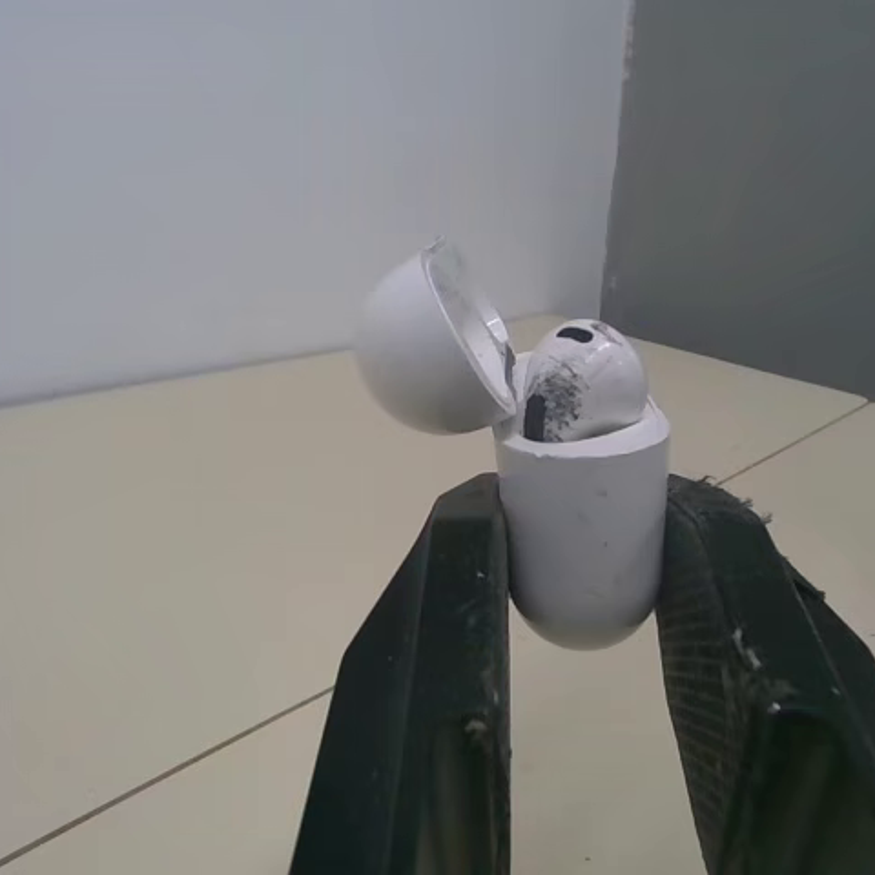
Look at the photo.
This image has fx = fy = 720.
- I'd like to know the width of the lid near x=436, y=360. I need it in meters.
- 0.016 meters
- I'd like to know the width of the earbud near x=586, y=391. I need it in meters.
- 0.013 meters
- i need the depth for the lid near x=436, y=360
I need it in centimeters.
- 7.3 centimeters
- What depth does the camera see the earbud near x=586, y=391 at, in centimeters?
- 7.7 centimeters
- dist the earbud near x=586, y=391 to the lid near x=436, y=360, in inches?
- 0.6 inches
